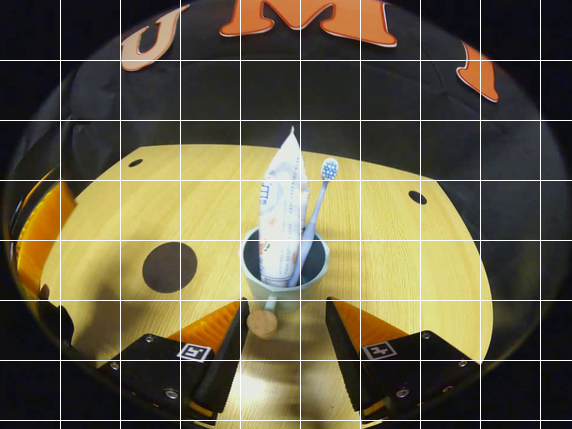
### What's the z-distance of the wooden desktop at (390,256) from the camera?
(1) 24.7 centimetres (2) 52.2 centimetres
1

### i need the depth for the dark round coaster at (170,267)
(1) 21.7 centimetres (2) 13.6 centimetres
1

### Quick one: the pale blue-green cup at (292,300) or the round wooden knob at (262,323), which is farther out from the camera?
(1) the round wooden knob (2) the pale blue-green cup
2

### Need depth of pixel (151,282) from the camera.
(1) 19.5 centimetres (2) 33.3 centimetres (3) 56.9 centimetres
1

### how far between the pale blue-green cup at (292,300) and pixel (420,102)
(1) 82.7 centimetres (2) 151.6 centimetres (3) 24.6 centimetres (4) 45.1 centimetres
4

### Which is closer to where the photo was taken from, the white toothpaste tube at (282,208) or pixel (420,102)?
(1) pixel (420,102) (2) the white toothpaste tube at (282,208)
2

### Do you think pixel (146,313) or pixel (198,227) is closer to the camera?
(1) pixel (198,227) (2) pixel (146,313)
2

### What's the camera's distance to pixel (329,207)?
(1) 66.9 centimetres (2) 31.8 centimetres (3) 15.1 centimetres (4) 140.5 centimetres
2

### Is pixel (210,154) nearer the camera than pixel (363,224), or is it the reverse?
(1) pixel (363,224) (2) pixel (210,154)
1

